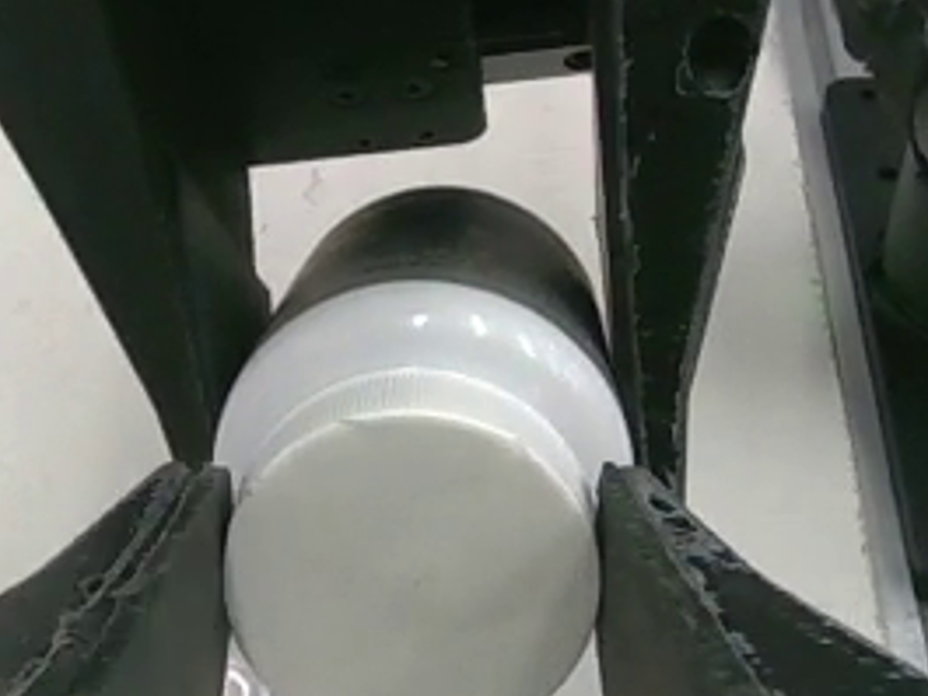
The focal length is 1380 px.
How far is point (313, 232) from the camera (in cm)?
46.2
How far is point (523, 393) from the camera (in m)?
0.146
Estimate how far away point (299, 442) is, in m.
0.136
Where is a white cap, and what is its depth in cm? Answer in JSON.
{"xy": [421, 435], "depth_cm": 13.5}
